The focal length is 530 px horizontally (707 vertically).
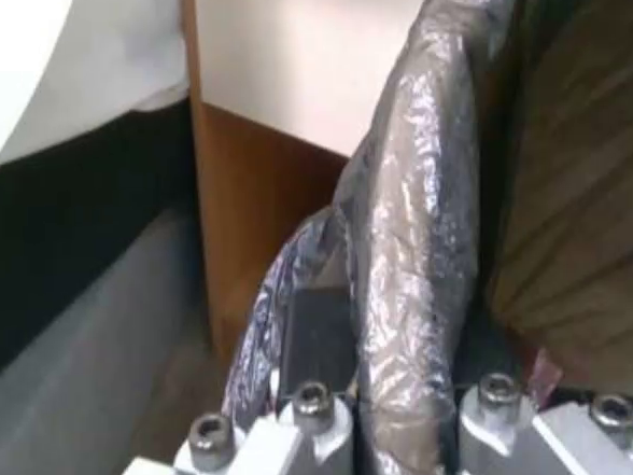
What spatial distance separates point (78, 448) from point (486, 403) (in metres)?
0.48

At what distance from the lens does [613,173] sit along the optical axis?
0.19m

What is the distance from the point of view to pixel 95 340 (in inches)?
18.80

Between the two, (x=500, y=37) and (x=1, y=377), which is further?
(x=1, y=377)

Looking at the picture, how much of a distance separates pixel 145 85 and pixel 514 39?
348 millimetres

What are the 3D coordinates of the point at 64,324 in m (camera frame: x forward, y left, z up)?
(0.452, 0.215, -0.056)

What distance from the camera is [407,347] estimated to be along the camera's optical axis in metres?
0.10

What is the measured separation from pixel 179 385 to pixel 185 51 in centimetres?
29.3

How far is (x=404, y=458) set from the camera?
0.306 ft

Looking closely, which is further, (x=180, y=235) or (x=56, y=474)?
(x=180, y=235)

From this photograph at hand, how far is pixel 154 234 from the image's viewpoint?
528 millimetres

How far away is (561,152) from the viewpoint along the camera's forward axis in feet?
0.60

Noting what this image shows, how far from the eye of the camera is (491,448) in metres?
0.09

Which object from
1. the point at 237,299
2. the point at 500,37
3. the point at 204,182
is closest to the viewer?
the point at 500,37

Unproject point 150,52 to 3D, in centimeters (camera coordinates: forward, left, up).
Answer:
(42.1, 13.1, 11.0)

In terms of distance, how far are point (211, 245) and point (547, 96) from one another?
433mm

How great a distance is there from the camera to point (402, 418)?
9.6 centimetres

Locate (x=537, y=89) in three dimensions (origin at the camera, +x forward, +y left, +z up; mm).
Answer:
(164, -70, 35)

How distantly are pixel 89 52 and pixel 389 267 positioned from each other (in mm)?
323

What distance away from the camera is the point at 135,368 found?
1.786 feet

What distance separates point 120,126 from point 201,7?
3.92 inches

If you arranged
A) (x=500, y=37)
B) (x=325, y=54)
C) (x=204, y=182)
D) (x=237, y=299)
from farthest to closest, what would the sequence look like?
(x=237, y=299), (x=204, y=182), (x=325, y=54), (x=500, y=37)

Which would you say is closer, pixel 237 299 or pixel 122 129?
pixel 122 129
